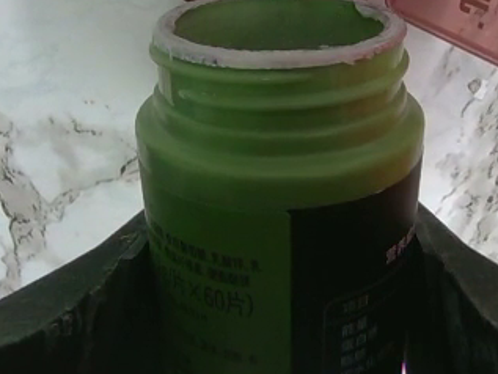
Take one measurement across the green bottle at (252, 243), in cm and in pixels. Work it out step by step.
Real size ≈ 4.4 cm
Edge pixels: (153, 243), (415, 243)
Size in pixels = 415 - 153 = 262 px
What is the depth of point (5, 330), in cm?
6.9
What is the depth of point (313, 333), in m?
0.10
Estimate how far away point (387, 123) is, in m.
0.09
